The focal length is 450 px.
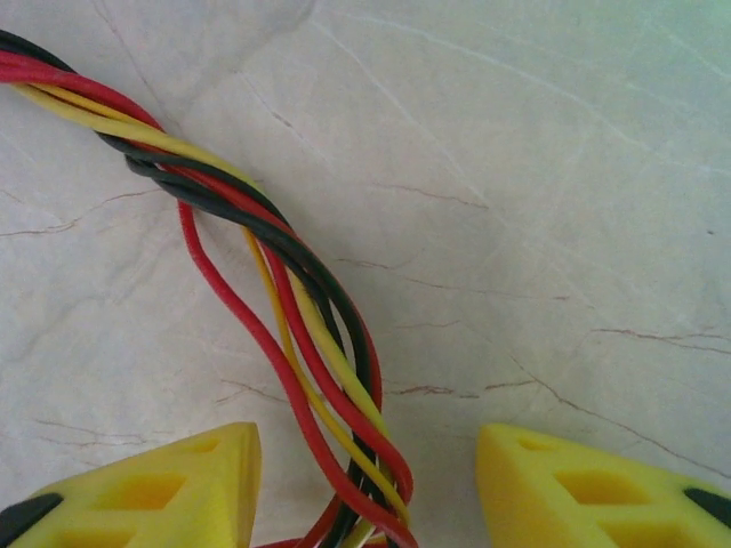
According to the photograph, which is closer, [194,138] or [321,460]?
[321,460]

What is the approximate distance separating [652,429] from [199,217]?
10.4 centimetres

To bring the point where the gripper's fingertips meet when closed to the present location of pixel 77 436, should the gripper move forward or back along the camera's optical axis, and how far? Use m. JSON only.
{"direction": "forward", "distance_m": 0.018}

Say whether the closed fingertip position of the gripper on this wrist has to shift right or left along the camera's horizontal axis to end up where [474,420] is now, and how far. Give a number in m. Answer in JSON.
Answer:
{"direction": "right", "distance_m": 0.022}

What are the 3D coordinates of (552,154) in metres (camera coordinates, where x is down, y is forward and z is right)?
(-0.023, 0.086, 0.037)

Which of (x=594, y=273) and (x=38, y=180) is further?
(x=38, y=180)

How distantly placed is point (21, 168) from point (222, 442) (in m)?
0.086

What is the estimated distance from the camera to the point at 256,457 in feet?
0.301

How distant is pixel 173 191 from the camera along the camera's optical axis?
3.57 inches

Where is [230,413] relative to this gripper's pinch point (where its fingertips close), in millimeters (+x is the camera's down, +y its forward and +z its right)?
(-3, 10, -31)

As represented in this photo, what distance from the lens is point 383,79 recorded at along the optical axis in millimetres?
92

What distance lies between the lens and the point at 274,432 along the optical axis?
101mm

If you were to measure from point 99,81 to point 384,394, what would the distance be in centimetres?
9.7

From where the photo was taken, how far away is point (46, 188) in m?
0.108

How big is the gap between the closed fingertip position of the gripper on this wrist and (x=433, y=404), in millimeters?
16

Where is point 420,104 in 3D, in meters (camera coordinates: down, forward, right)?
(-0.035, 0.091, 0.012)

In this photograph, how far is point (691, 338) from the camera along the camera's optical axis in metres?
0.084

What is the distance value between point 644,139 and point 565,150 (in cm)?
1.4

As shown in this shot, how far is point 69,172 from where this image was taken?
10.7 cm

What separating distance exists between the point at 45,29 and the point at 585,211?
0.421 ft

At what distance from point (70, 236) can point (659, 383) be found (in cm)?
13.3

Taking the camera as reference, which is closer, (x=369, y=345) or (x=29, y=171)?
(x=369, y=345)

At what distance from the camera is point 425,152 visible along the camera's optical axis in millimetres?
91

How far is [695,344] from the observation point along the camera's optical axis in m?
0.084

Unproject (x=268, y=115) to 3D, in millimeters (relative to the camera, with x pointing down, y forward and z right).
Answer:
(-34, 97, -20)
